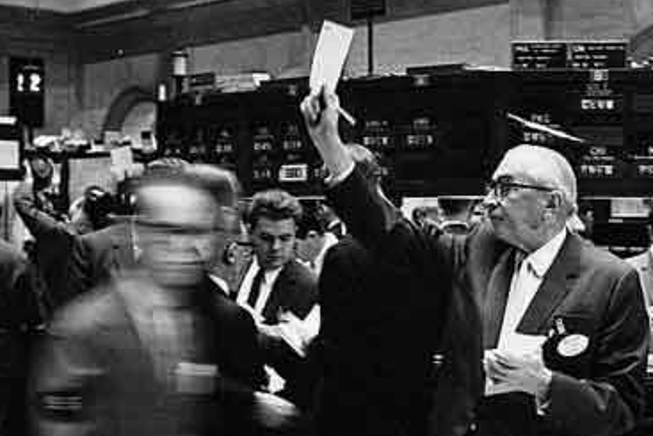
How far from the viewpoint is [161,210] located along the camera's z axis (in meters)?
2.90

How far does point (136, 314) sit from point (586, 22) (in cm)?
1283

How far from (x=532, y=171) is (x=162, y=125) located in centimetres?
743

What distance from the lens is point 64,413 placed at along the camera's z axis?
278 centimetres

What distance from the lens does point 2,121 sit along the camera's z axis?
13536mm

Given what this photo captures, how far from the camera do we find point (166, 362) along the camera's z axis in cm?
280

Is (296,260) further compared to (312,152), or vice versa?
(312,152)

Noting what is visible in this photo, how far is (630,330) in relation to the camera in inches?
150

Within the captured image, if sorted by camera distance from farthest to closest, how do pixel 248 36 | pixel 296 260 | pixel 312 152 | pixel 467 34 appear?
pixel 248 36, pixel 467 34, pixel 312 152, pixel 296 260

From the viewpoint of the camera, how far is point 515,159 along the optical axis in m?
3.89

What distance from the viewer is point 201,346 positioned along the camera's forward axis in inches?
121

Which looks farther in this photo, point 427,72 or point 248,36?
point 248,36

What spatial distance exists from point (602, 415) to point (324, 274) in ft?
4.88

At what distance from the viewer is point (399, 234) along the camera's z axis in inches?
161

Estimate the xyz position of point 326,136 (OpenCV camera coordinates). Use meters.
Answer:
(0.00, -0.23, 3.86)

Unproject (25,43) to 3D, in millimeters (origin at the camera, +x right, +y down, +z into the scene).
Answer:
(-5132, -2976, 24131)

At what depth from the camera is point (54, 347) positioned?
2881 millimetres

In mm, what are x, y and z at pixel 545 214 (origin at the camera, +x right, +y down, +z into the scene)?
(623, -11, 3857)

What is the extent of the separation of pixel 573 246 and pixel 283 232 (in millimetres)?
2005

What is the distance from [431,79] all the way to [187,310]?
5.87 meters

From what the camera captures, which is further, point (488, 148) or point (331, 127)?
point (488, 148)

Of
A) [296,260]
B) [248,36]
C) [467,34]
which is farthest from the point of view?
[248,36]

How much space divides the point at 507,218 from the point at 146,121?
19.1m
